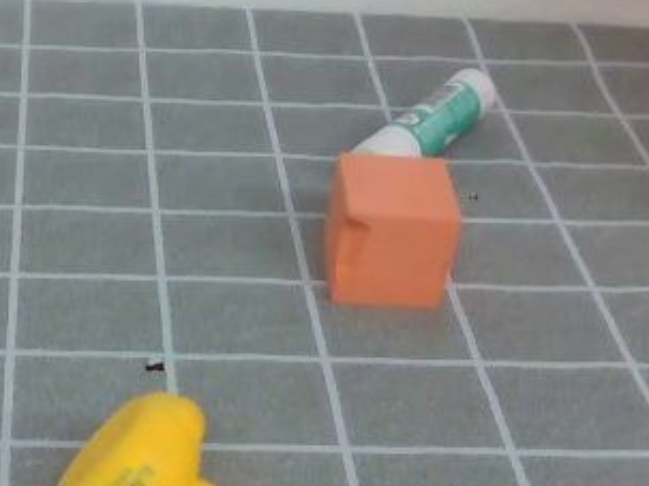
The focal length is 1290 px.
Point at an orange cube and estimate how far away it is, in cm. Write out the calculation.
Position in the image: (393, 230)
Edges: (387, 304), (397, 157)
Apparent span = √((397 - 387)² + (304 - 157)²) = 147 px
True span ≈ 4.9 cm
Depth = focal length · true span / apparent span = 1290 · 4.9 / 147 = 43.0 cm
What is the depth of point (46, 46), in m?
0.557
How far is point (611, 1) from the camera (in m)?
0.600
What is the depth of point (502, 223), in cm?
47.1
